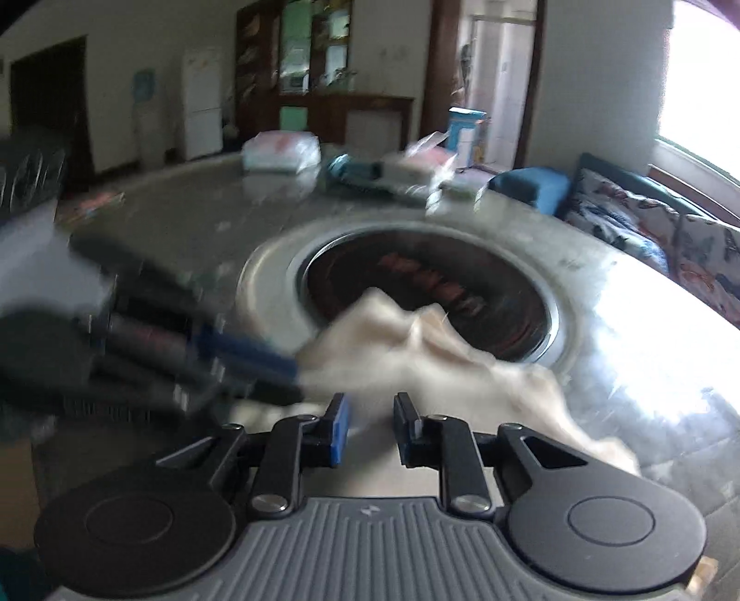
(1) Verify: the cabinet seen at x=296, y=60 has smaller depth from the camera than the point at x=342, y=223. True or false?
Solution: False.
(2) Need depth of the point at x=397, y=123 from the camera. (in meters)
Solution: Roughly 2.340 m.
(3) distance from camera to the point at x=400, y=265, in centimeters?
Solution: Approximately 33.1 cm.
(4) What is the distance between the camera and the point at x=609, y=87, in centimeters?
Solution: It's roughly 124.5 cm from the lens.
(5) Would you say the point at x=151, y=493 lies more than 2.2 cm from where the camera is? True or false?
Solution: True.
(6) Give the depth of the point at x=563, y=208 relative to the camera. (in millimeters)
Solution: The point at x=563, y=208 sits about 1495 mm away.
